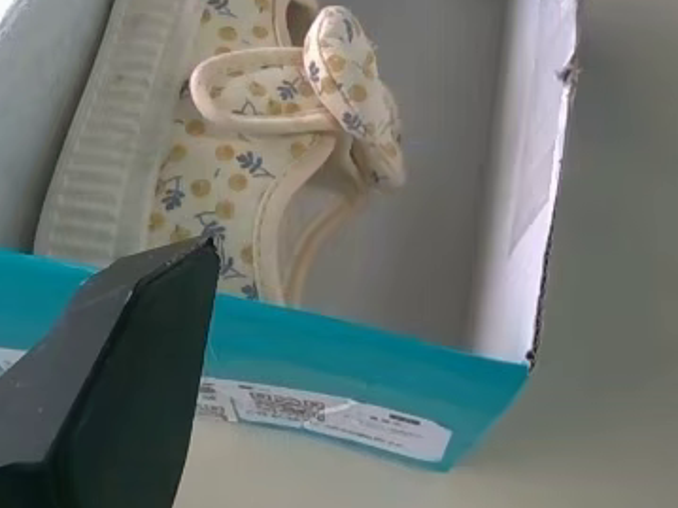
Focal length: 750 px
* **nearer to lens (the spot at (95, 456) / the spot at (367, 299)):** the spot at (95, 456)
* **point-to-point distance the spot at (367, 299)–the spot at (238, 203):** 6.2 centimeters
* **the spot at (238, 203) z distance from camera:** 18.7 centimeters
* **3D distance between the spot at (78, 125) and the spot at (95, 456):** 14.4 centimeters
